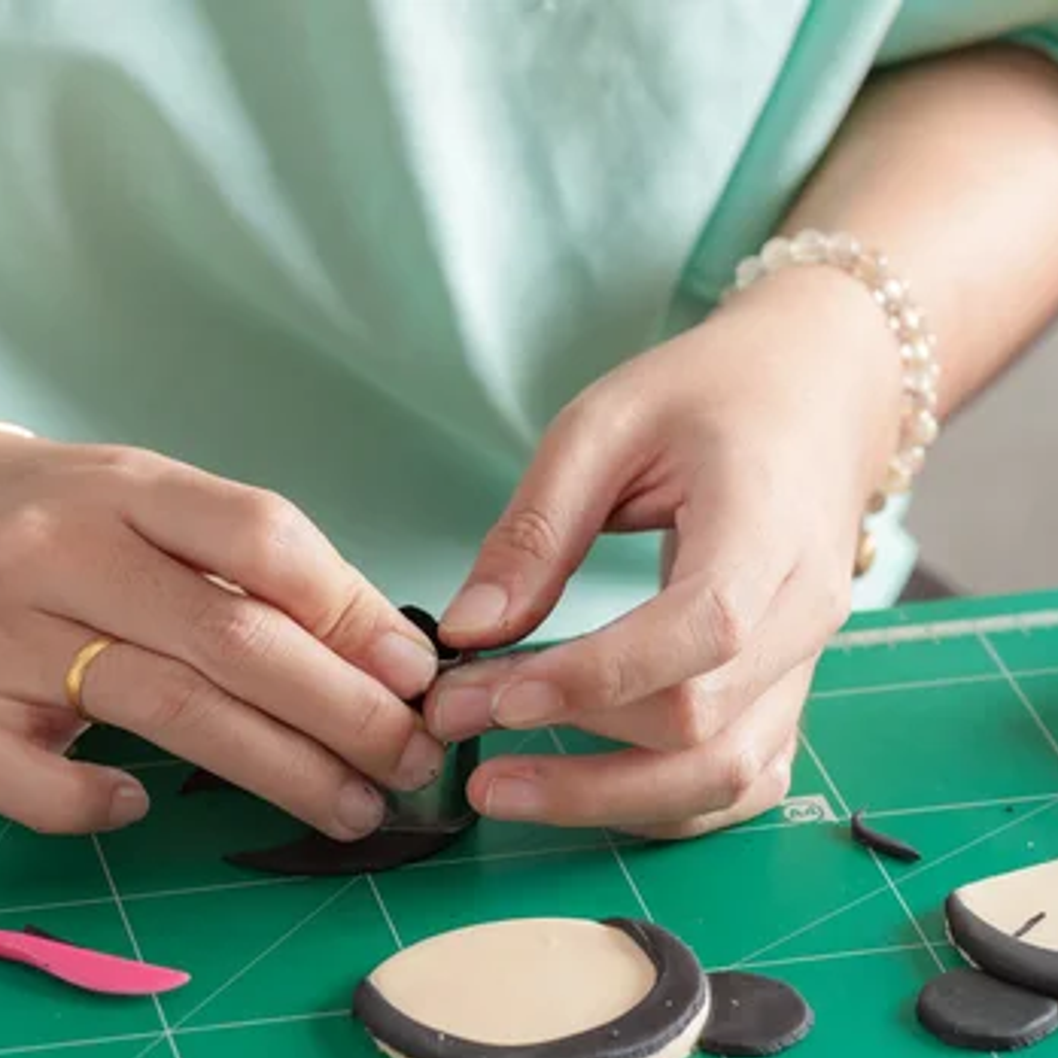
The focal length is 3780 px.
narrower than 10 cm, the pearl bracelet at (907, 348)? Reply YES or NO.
YES
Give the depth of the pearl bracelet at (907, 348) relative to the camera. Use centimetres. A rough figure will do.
Approximately 82 cm.
